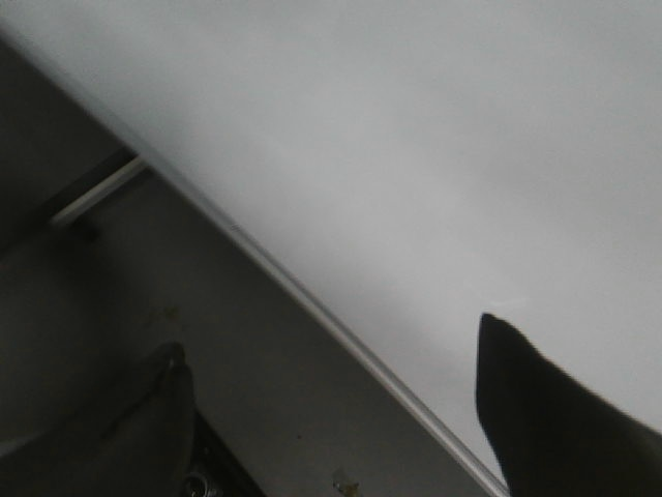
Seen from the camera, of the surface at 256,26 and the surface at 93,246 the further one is the surface at 93,246.
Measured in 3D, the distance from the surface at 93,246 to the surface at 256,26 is 99 centimeters.
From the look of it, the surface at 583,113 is 27 centimeters from the camera.
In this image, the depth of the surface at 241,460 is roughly 102 centimeters.
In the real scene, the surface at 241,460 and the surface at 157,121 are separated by 76 centimeters, point to point.
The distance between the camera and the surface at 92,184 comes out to 120 centimeters.
